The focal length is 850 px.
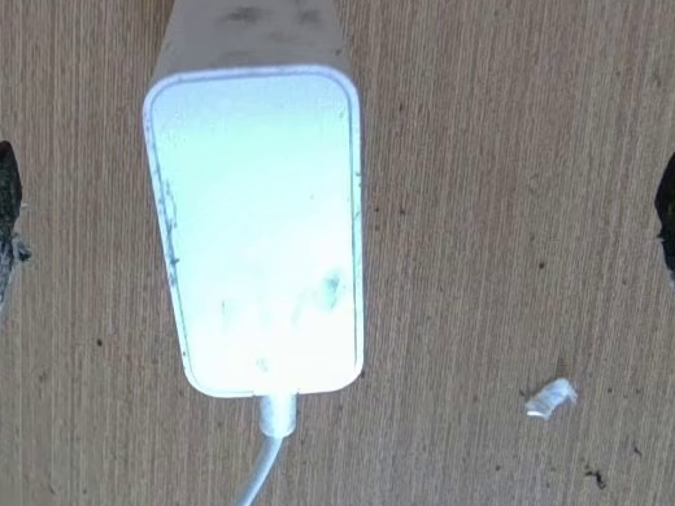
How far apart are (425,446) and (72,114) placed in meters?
0.109

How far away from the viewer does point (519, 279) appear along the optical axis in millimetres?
192

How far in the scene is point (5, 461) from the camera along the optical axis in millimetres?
194

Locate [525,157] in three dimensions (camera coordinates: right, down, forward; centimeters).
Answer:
(3.9, -2.1, 18.5)

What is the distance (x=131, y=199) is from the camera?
0.180 metres

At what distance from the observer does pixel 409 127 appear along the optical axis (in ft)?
0.594

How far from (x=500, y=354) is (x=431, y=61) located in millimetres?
68

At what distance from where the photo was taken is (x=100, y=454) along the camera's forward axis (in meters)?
0.195

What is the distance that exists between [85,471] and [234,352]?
84 millimetres

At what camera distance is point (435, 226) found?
187 millimetres

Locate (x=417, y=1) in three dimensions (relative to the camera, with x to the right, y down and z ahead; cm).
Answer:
(1.6, -5.2, 17.5)

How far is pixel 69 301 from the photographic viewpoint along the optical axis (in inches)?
7.28

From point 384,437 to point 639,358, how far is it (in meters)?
0.060

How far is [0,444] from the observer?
0.192m

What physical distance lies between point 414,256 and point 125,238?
0.063 m

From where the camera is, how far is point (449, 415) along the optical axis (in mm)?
199

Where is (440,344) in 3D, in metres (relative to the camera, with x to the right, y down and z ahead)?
(0.022, 0.020, 0.194)
